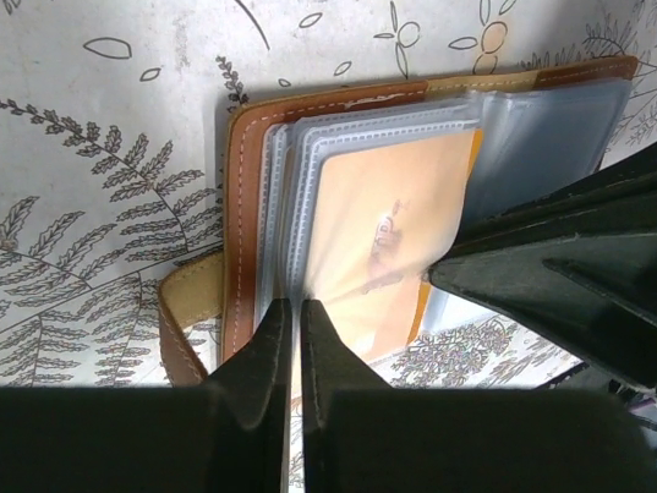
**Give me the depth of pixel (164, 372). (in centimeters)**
Roughly 15.3 cm.

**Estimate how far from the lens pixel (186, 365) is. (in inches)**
Roughly 4.9 in.

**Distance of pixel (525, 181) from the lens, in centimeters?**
Roughly 17.8 cm.

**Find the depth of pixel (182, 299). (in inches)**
Roughly 5.4 in.

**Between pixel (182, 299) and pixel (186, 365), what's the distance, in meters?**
Roughly 0.019 m.

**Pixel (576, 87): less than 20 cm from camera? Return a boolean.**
True

